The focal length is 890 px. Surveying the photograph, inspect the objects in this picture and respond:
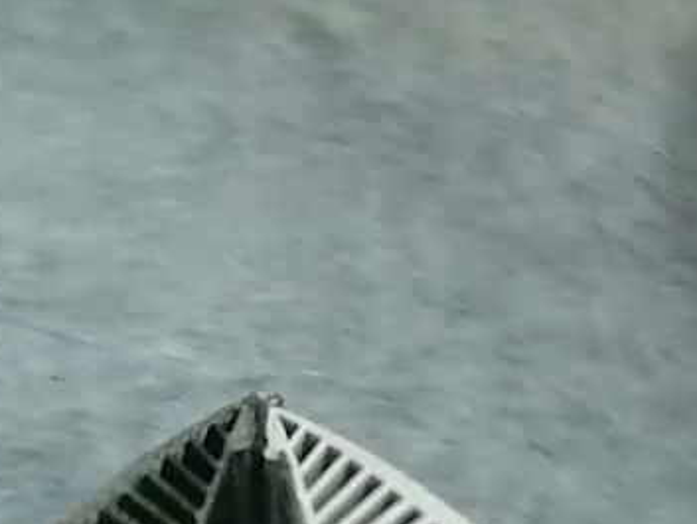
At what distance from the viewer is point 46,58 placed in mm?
302

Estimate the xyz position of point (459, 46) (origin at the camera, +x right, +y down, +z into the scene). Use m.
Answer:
(0.039, -0.075, 0.317)

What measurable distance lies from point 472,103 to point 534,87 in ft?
0.076

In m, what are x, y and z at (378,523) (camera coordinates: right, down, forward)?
(0.003, 0.030, 0.101)

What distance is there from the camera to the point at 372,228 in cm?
25.9

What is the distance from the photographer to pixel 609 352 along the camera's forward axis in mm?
235

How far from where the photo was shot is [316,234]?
0.257 meters

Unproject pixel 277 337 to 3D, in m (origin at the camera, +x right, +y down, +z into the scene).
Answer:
(-0.019, 0.020, 0.233)

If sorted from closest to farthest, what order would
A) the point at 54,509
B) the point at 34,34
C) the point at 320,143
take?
1. the point at 54,509
2. the point at 320,143
3. the point at 34,34

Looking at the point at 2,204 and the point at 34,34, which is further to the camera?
the point at 34,34

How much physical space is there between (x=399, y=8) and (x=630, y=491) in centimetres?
19.4

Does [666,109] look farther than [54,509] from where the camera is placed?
Yes

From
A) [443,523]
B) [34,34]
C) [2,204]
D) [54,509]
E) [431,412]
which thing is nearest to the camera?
[443,523]

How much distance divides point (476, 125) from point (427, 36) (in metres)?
0.048

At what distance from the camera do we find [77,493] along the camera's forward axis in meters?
0.202

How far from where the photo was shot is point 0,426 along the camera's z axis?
0.212 m

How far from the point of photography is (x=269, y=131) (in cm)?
28.4

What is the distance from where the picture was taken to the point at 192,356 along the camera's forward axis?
22.7 centimetres

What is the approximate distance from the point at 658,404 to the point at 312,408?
0.086 m

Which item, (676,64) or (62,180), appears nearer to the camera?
(62,180)

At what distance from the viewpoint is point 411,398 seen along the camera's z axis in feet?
0.730

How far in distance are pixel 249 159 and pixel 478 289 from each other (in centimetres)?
8.2

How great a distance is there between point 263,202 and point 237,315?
0.138 ft
